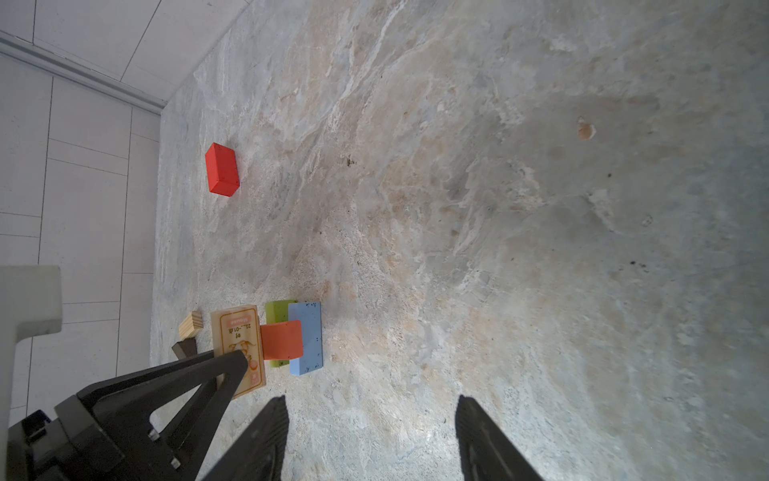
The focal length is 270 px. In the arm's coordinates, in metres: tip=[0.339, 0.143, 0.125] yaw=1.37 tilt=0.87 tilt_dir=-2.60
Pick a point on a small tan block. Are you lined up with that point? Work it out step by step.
Small tan block: at (191, 325)
Going straight down, the gripper lands at: (470, 357)
Gap right in the picture ≈ -0.430 m
Gap up in the picture ≈ -0.002 m
Picture right, in the arm's axes = (cos(yaw), sin(yaw)) = (cos(1.37), sin(1.37)) = (0.199, 0.980)
Picture up, in the arm's axes = (-sin(yaw), cos(yaw)) = (-0.980, 0.199)
Move = gap right · picture right + gap up · picture up = -0.430 · (0.199, 0.980) + (-0.002) · (-0.980, 0.199) = (-0.084, -0.422) m
Goal = tip + move = (0.339, 0.143) + (-0.084, -0.422) = (0.255, -0.279) m
Length of the move = √((-0.084)² + (-0.422)²) = 0.430 m
Lined up (within 0.02 m)? 0.430 ≥ 0.02, so no
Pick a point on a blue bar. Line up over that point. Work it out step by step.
Blue bar: at (307, 337)
Going straight down, the gripper lands at: (470, 357)
Gap right in the picture ≈ -0.143 m
Gap up in the picture ≈ 0.004 m
Picture right, in the arm's axes = (cos(yaw), sin(yaw)) = (cos(1.37), sin(1.37)) = (0.199, 0.980)
Picture up, in the arm's axes = (-sin(yaw), cos(yaw)) = (-0.980, 0.199)
Move = gap right · picture right + gap up · picture up = -0.143 · (0.199, 0.980) + 0.004 · (-0.980, 0.199) = (-0.032, -0.139) m
Goal = tip + move = (0.339, 0.143) + (-0.032, -0.139) = (0.307, 0.004) m
Length of the move = √((-0.032)² + (-0.139)²) = 0.143 m
Lined up already (within 0.02 m)? 0.143 ≥ 0.02, so no
